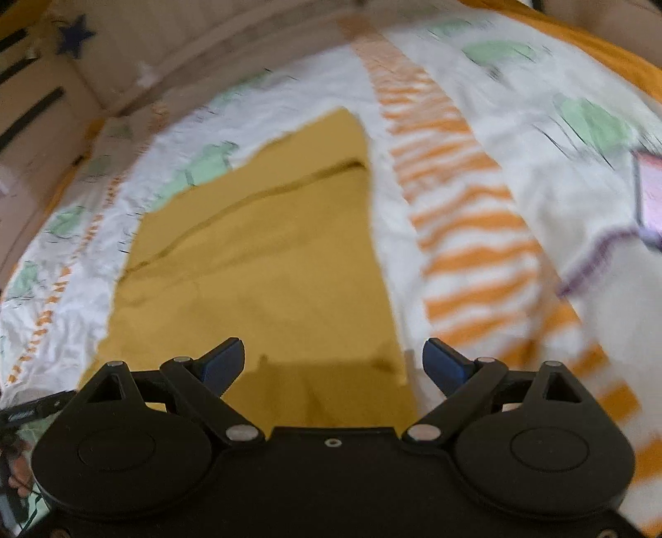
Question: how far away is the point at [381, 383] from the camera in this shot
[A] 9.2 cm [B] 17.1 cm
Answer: B

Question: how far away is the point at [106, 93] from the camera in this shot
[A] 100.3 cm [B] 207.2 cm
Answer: A

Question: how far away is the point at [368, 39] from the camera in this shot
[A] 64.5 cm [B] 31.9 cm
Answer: A

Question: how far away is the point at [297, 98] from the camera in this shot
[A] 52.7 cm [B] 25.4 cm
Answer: A

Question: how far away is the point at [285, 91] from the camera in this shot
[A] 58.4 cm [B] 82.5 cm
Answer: A

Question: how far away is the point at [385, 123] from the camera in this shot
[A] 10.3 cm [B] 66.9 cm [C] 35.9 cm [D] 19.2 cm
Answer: C

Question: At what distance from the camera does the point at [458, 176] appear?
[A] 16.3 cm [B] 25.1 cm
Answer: B

